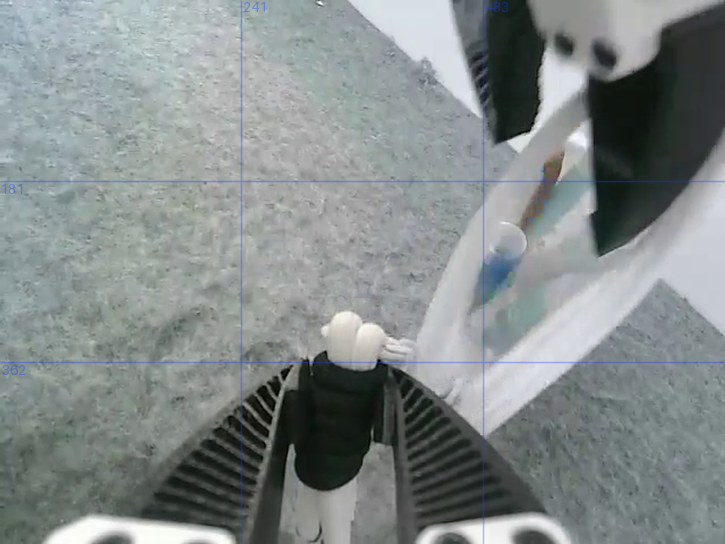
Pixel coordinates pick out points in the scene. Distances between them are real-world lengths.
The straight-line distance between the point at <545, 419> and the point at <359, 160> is 20.5 cm.
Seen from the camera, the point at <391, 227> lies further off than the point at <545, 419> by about 5.5 cm.
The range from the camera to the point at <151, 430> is 21.0 cm.
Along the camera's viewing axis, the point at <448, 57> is 48.0 cm out.
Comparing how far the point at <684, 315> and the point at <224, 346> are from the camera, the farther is the point at <684, 315>.
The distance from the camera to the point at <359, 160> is 35.7 cm.
